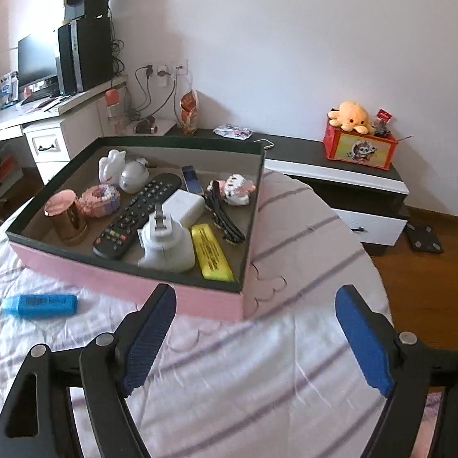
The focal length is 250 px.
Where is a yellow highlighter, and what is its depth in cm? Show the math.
Pixel: (214, 266)
Edges: (198, 260), (221, 250)
Size in pixels = √((221 − 198)² + (260 − 250)²) = 25 px
Actual size ≈ 2.4 cm
Depth = focal length × actual size / size in pixels = 250 × 2.4 / 25 = 24.0 cm
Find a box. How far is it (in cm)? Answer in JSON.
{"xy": [214, 158], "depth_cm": 35.5}
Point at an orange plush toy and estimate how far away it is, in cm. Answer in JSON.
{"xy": [351, 118], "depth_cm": 96.9}
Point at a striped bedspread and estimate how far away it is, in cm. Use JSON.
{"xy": [269, 394], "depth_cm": 15.7}
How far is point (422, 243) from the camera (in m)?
1.27
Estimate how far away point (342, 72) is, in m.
1.00
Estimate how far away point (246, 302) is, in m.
0.22
